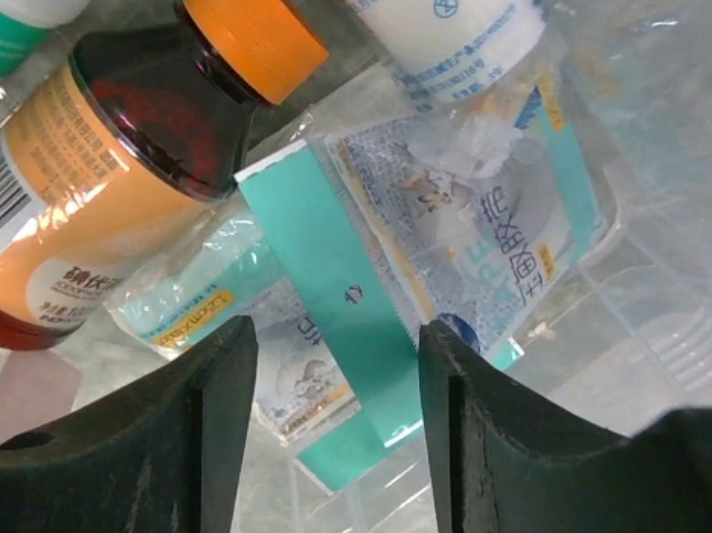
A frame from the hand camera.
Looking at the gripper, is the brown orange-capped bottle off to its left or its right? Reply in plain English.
The brown orange-capped bottle lies to the gripper's left.

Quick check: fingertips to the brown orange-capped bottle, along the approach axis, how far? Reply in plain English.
The approach depth from the fingertips to the brown orange-capped bottle is about 0.8 centimeters.

